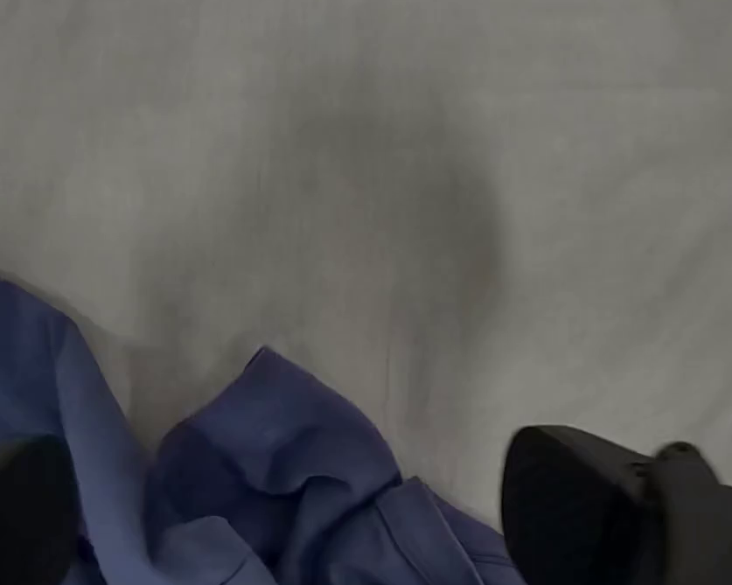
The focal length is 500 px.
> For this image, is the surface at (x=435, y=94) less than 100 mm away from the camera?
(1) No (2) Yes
1
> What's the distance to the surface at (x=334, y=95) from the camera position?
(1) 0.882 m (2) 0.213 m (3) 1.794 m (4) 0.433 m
2
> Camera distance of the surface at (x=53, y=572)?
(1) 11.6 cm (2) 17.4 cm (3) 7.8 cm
3
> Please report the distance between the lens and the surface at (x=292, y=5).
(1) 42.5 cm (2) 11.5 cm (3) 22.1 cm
3
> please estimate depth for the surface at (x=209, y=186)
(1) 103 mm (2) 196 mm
2
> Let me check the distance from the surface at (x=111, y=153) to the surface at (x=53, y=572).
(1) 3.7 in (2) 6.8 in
2
